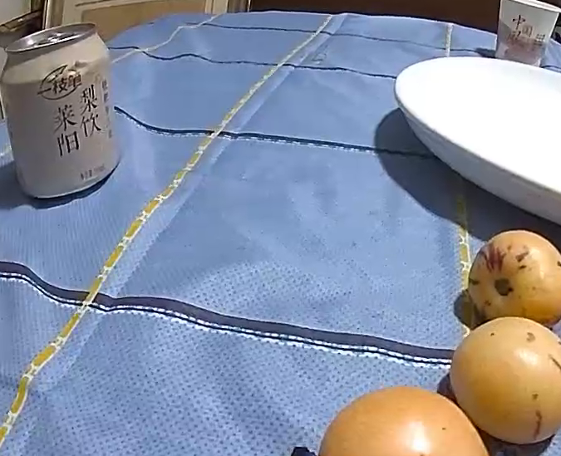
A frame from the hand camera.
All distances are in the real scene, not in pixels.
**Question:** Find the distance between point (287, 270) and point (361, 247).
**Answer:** 3.7 centimetres.

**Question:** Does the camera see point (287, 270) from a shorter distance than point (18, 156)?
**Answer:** Yes.

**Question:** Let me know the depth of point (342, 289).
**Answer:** 20.7 centimetres.

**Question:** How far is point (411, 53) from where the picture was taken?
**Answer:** 53.1 centimetres.

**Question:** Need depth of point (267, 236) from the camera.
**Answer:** 24.0 centimetres.

